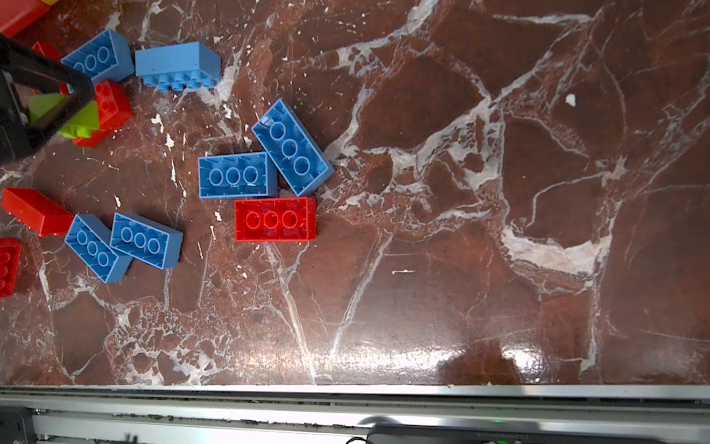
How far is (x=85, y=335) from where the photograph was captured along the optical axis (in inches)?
14.04

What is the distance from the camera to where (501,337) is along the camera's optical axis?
0.27 m

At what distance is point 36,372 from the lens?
0.38 meters

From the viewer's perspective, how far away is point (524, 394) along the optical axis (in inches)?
10.79

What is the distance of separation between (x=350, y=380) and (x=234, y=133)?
8.65 inches

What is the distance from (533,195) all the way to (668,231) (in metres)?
0.08

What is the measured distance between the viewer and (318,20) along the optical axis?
0.966ft

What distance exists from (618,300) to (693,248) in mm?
48

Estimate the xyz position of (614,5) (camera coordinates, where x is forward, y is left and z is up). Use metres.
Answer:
(0.255, -0.156, 0.123)

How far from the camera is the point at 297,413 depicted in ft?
1.00

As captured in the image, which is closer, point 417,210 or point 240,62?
point 417,210

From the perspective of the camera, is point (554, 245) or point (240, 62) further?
point (240, 62)

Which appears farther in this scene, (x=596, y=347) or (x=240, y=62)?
(x=240, y=62)

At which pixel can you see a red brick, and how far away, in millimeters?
(274,218), 288 millimeters

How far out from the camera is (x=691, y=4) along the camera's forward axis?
0.25 metres

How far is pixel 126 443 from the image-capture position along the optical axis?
0.35 meters

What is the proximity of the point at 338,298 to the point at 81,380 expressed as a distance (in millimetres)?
314

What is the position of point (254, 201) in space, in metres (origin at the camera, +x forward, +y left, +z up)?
(0.284, 0.081, 0.015)
